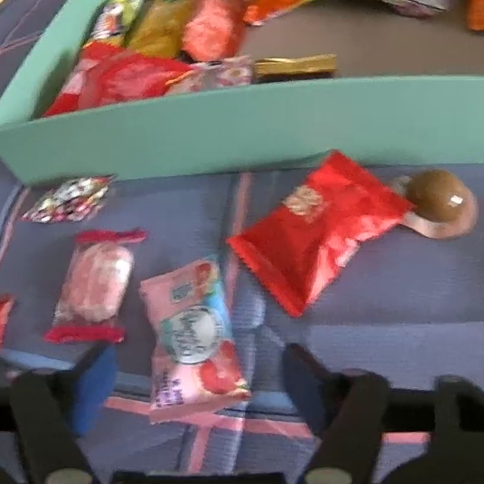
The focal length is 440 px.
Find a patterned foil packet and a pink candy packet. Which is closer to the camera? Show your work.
Patterned foil packet: pixel (67, 200), depth: about 24.7 cm
Pink candy packet: pixel (95, 285), depth: about 21.3 cm
Depths: 21.3 < 24.7
Closer: pink candy packet
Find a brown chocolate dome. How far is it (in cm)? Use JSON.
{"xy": [439, 203], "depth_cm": 18.1}
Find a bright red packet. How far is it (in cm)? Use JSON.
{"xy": [317, 235], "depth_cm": 18.6}
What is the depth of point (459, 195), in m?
0.18
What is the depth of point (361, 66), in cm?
24.8
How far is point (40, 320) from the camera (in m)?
0.23
